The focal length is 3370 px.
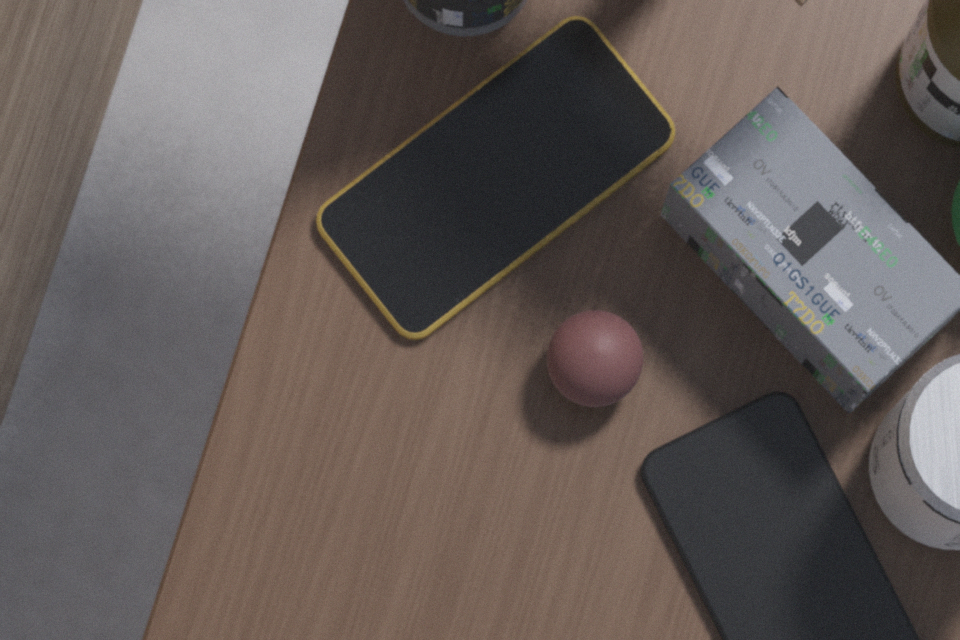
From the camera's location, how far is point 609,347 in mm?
1472

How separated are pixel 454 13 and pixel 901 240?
0.731ft

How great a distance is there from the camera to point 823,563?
149.2cm

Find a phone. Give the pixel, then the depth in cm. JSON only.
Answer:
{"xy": [495, 177], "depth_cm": 151.9}

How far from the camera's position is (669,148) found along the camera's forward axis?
153.0 centimetres

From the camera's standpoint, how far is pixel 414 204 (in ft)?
4.975

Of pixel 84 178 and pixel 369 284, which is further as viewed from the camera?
pixel 84 178

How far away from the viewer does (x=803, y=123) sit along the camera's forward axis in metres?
1.460

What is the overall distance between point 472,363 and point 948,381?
22.7 cm

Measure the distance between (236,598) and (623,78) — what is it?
29.2cm

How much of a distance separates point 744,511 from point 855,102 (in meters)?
0.195

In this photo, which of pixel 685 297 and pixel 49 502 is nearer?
pixel 685 297

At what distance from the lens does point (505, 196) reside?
151.7cm

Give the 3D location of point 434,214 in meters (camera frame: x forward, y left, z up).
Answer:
(1.516, 0.020, 0.047)

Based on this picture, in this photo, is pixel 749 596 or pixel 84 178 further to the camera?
pixel 84 178

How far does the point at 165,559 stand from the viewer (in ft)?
7.831

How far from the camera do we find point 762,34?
1.539m

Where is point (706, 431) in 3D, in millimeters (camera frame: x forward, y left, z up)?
(1501, -101, -50)
